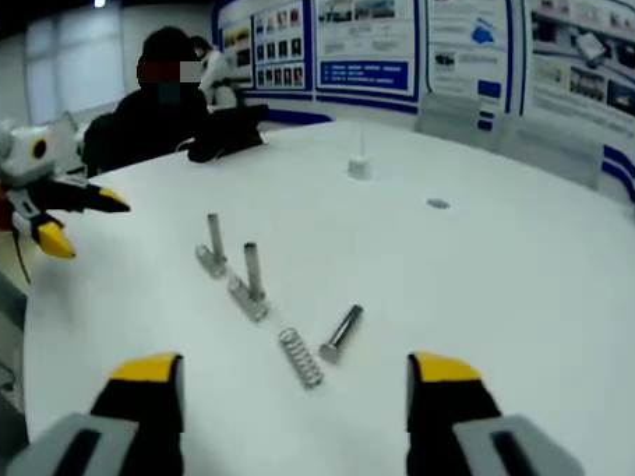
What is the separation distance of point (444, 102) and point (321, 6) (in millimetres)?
1658

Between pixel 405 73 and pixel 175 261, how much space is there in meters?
2.314

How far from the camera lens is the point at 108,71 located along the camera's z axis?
9.667 feet

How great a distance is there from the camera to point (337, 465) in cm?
13.9

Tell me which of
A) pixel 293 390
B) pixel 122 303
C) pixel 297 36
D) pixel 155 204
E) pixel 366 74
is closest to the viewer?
pixel 293 390

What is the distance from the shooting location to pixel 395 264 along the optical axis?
1.044ft

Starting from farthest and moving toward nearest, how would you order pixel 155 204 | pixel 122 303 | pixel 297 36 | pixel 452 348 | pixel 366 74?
1. pixel 297 36
2. pixel 366 74
3. pixel 155 204
4. pixel 122 303
5. pixel 452 348

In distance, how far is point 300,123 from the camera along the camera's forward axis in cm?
313.9

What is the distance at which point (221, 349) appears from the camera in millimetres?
215

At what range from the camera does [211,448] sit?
14.2cm

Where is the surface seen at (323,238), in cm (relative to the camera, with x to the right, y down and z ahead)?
(0.7, 0.0, 36.6)

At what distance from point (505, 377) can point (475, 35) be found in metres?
2.158

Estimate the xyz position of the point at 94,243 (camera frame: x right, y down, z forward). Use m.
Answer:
(-0.323, 0.013, 0.338)

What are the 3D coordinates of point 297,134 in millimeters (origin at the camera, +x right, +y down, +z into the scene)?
(-62, -341, 928)

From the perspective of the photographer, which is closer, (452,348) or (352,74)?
(452,348)

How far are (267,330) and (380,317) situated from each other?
0.099 metres

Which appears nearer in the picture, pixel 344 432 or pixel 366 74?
pixel 344 432

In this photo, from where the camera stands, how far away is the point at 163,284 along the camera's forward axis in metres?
0.280

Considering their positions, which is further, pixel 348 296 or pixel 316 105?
pixel 316 105

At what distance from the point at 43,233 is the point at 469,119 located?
6.606ft

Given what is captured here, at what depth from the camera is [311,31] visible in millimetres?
2450

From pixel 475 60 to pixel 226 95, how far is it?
208.9 centimetres

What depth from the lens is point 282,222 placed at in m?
0.398
